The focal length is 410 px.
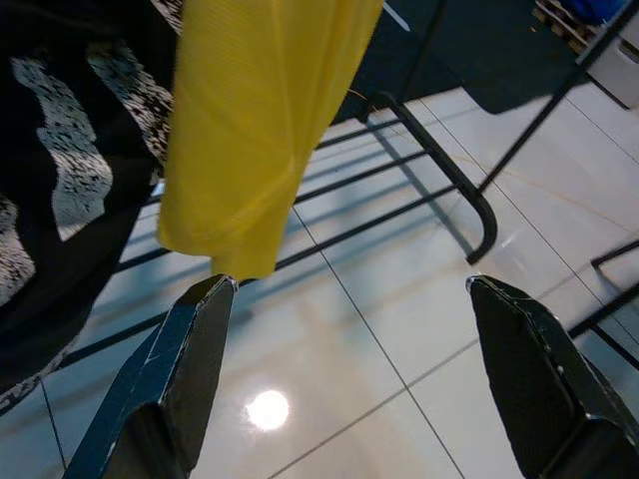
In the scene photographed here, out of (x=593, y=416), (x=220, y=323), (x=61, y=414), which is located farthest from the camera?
(x=61, y=414)

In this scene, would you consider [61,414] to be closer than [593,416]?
No

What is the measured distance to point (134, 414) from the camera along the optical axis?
0.212 ft

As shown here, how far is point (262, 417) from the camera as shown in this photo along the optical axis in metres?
0.686

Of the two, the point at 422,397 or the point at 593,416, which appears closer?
the point at 593,416

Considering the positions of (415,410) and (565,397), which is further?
(415,410)

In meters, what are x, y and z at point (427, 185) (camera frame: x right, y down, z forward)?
(0.266, -0.128, 1.029)

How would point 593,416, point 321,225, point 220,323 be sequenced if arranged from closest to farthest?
point 593,416, point 220,323, point 321,225

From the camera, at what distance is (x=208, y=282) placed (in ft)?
0.331

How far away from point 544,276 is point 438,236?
26.4 centimetres

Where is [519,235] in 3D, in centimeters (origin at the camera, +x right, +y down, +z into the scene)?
(48.3, -0.1, 99.4)

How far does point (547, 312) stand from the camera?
0.286ft

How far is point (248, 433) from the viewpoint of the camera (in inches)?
26.36

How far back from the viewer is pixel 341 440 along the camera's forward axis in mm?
692

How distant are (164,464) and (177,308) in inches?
1.16

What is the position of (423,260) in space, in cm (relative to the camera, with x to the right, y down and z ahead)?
(22.5, 5.6, 90.3)

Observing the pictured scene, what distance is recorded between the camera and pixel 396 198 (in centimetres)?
98.8

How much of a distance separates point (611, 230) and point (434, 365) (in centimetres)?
66.6

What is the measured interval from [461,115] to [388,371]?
0.795 meters

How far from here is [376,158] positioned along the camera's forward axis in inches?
41.12

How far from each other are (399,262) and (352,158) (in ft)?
1.001

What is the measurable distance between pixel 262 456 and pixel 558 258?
80.4 centimetres

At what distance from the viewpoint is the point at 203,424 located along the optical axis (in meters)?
0.086
